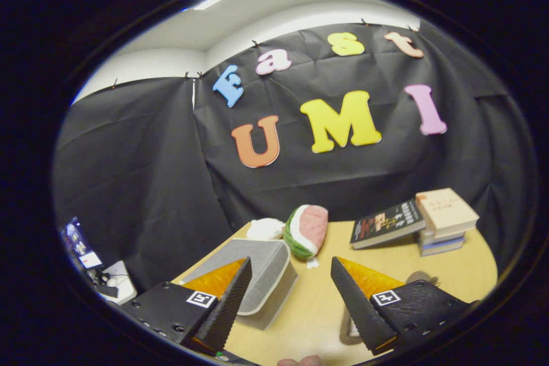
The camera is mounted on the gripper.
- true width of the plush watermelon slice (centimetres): 15
